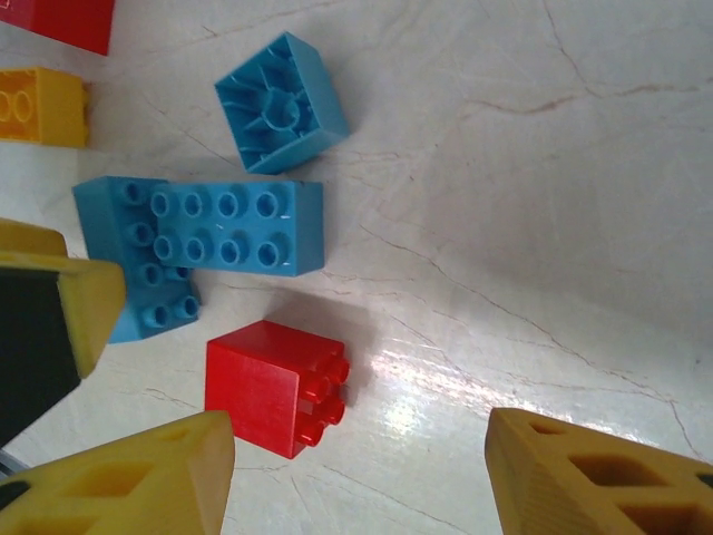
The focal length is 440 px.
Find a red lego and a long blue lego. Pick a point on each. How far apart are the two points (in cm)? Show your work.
Red lego: pixel (275, 376), depth ≈ 14.0 cm
Long blue lego: pixel (251, 227), depth ≈ 15.0 cm
Offset in the image plane ≈ 4.9 cm
Depth offset = 15.0 - 14.0 = 1.0 cm
Distance = sqrt(offset in the image plane^2 + depth offset^2) = sqrt(4.9^2 + 1.0^2) = 5.0 cm
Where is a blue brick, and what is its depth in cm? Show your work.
Location: (279, 99)
Edges: (259, 52), (302, 162)
Size in pixels = sqrt((302 - 259)^2 + (162 - 52)^2) = 118 px
Physical size ≈ 3.6 cm
Depth = focal length * physical size / size in pixels = 440 * 3.6 / 118 = 13.4 cm
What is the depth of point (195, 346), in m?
0.197
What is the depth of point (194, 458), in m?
0.072
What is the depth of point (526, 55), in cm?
12.4
